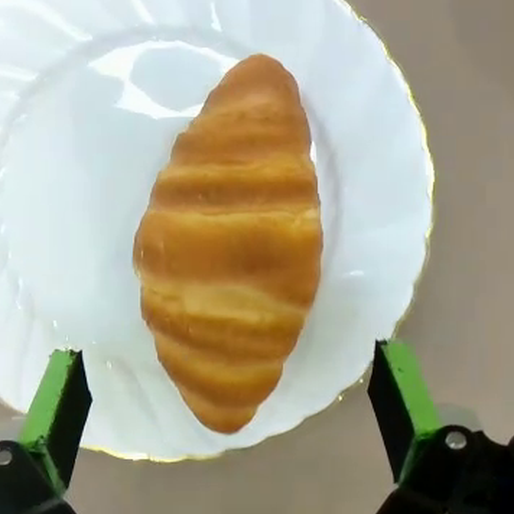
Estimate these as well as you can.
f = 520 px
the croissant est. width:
2.6 inches
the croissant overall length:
5.0 inches
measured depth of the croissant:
6.6 inches
